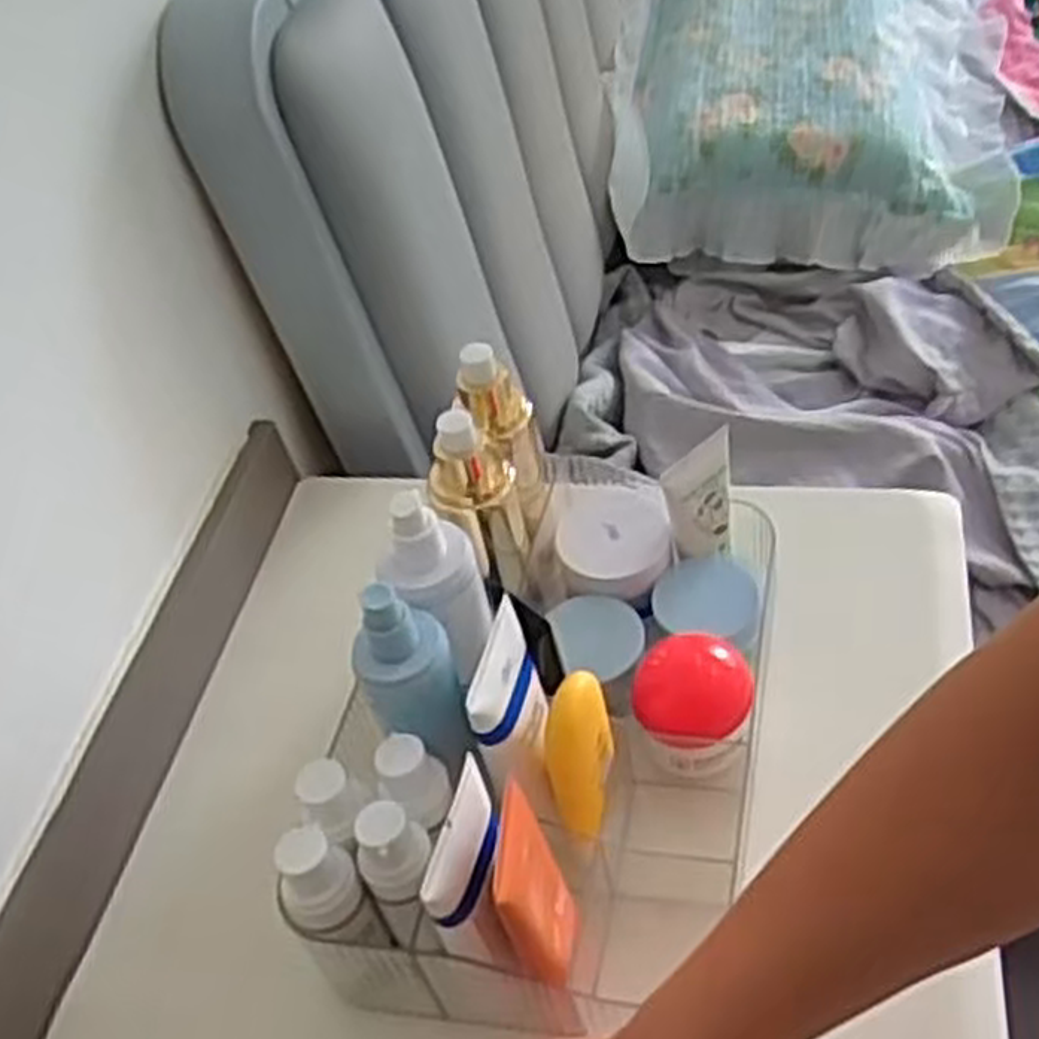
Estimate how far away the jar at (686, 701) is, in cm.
64.0
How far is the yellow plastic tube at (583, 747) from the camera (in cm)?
57.1
